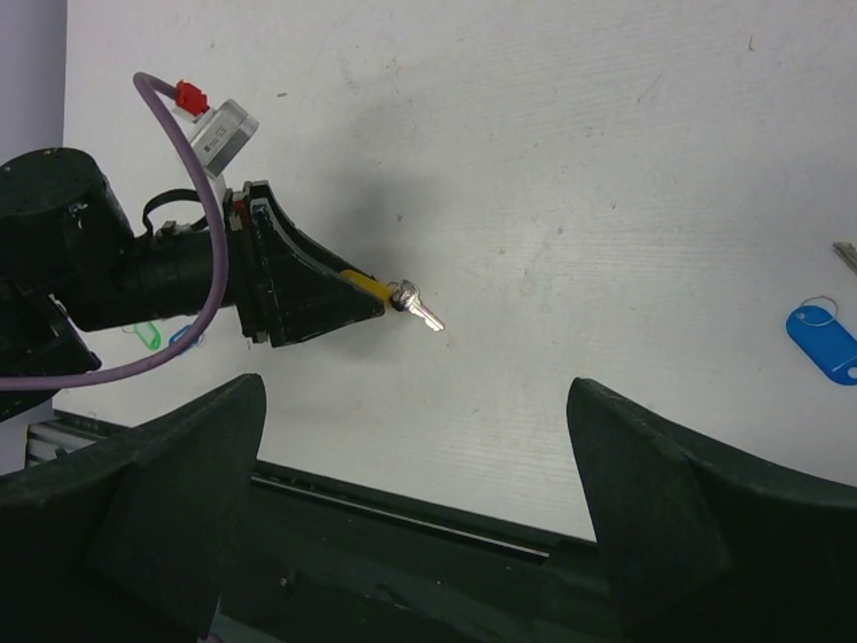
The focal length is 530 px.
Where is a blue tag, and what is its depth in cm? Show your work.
Pixel: (822, 338)
Edges: (812, 359), (843, 328)
Apparent size = sqrt((843 - 812)**2 + (359 - 328)**2) = 44 px
Real size ~ 2.2 cm
Distance = focal length * real size / apparent size = 530 * 2.2 / 44 = 26.5 cm
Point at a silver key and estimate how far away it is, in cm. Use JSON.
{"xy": [406, 294], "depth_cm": 41.7}
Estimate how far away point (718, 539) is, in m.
0.074
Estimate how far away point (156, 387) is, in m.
0.579
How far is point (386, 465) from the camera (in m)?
0.427
